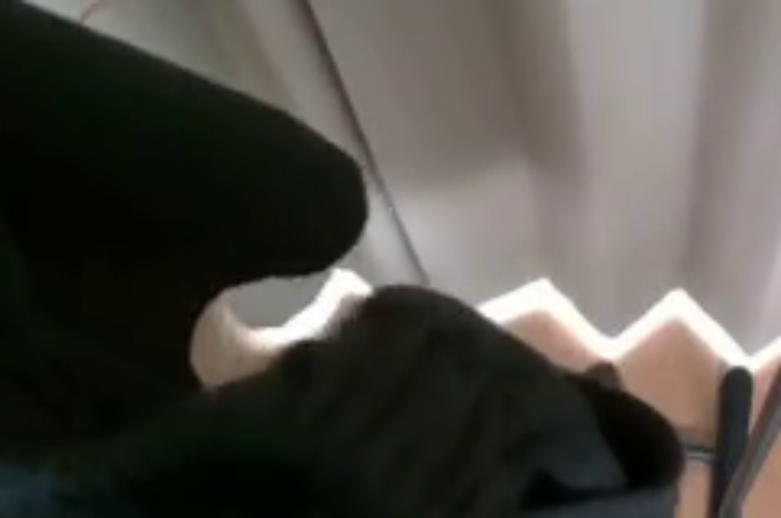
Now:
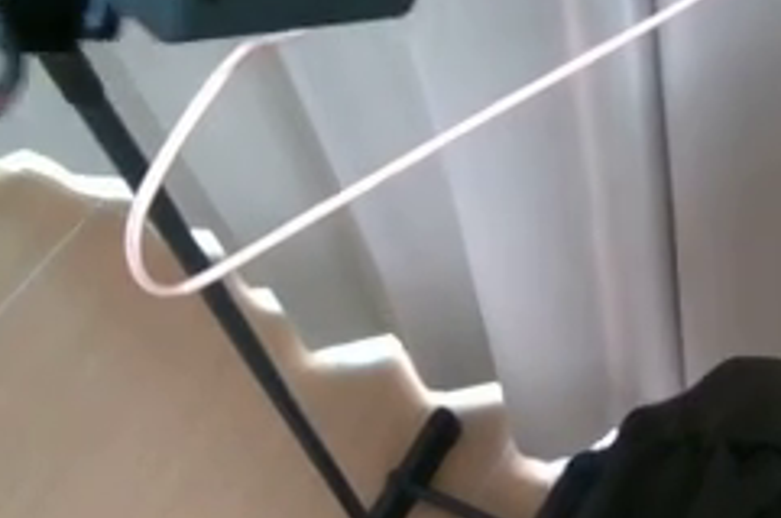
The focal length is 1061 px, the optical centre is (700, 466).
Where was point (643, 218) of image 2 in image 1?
[293, 54]
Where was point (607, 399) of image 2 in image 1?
hidden
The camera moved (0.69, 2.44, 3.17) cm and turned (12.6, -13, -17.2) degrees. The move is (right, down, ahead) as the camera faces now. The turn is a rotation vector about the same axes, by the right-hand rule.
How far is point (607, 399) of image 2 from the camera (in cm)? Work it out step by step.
In image 1: hidden, so can't triangulate
Depth ≈ 132.6 cm
